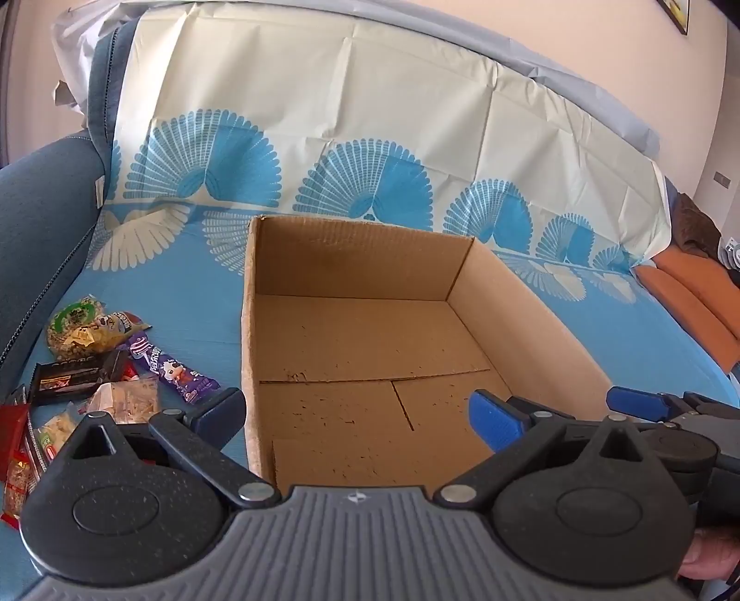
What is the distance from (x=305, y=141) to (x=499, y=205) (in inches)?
17.32

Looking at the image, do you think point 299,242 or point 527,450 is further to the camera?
point 299,242

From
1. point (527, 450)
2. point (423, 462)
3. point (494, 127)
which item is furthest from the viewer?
point (494, 127)

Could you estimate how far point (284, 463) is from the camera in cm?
24.2

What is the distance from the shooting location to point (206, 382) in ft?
0.952

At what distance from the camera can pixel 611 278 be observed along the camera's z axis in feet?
2.816

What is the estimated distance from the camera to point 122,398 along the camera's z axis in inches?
8.30

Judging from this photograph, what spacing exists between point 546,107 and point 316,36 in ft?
1.821

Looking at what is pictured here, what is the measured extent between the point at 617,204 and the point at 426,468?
1.034 meters

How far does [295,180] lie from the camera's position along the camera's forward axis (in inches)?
21.07

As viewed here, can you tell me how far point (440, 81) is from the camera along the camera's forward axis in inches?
21.74

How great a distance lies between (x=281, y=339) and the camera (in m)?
0.350

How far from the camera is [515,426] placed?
9.7 cm

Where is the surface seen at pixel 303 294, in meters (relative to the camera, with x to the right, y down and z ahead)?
(-0.068, -0.019, 0.413)

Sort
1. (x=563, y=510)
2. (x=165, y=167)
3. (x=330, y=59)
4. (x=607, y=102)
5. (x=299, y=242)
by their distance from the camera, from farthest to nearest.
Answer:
1. (x=607, y=102)
2. (x=330, y=59)
3. (x=165, y=167)
4. (x=299, y=242)
5. (x=563, y=510)

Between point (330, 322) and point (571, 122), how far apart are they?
814mm

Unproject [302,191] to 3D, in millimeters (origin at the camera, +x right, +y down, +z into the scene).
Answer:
(-96, -197, 544)

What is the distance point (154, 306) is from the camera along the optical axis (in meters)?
0.370

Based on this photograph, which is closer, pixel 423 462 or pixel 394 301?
pixel 423 462

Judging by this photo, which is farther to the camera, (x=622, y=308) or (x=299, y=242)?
(x=622, y=308)

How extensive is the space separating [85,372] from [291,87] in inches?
20.41

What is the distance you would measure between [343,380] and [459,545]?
0.285m

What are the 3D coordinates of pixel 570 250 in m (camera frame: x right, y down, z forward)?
(0.592, -0.167, 0.828)
